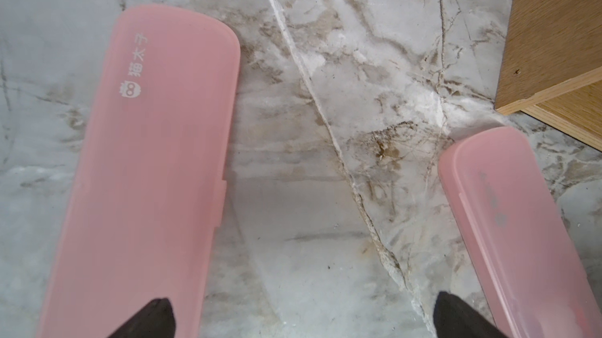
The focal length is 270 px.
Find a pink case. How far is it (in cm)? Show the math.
Pixel: (149, 188)
Edges: (71, 191), (219, 223)
Span in pixels = √((219 − 71)² + (223 − 191)²) = 151 px
Actual span ≈ 8.5 cm
Distance = focal length × actual span / span in pixels = 270 × 8.5 / 151 = 15.2 cm
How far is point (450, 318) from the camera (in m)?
0.084
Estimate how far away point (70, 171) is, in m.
0.158
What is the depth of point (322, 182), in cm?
18.7
